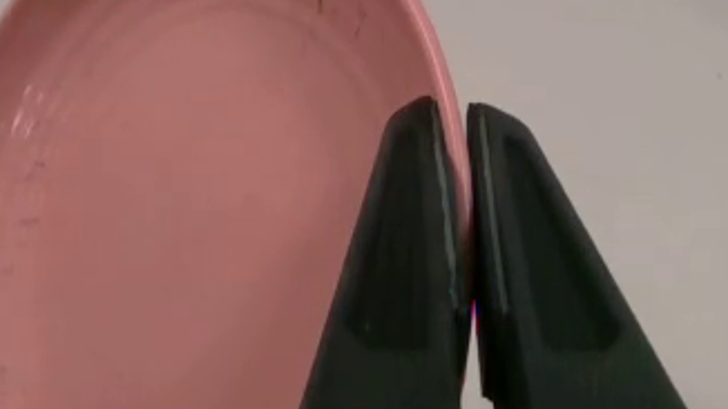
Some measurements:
**Estimate the extra distance from the camera to the spot at column 642, row 188 compared with the spot at column 336, row 202. In cm, please.**
36.4cm

**From the spot at column 664, row 336, how far is the spot at column 621, row 376, in cm?**
38.2cm

**Using depth, how far is the spot at column 188, row 336 from the spot at column 441, row 302, in cm?**
9.9cm

**what is distance between the spot at column 336, row 202 and the spot at column 97, row 224
In cm, please.**
7.4cm

